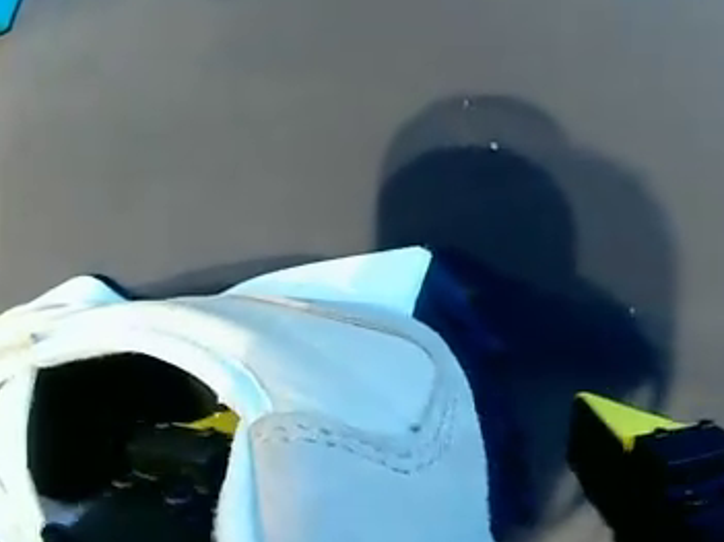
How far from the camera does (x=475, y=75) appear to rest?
13.9 centimetres

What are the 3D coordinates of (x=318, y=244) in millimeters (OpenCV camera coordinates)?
(-15, -9, 155)

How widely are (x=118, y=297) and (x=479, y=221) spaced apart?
0.155m

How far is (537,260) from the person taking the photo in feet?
0.453

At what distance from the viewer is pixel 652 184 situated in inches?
5.00

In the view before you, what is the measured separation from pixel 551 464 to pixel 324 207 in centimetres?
12.6

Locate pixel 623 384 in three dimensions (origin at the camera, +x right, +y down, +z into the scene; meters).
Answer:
(0.092, 0.043, 0.133)

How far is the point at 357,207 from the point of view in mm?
151

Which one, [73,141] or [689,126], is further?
[73,141]

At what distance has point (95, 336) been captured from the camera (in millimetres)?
78

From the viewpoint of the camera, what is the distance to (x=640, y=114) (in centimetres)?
12.6

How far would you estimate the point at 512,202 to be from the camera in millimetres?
139

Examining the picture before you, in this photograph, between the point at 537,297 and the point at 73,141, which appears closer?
the point at 537,297

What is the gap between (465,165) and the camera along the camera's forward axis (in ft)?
0.466

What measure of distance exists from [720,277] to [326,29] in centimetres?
18.0

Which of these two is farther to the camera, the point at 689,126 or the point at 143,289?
the point at 143,289

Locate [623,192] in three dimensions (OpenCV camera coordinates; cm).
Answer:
(9.0, -2.6, 13.0)

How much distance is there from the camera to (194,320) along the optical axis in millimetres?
78

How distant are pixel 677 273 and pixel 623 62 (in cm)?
8.1

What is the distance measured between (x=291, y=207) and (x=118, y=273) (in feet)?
0.301

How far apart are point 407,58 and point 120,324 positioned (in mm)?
127
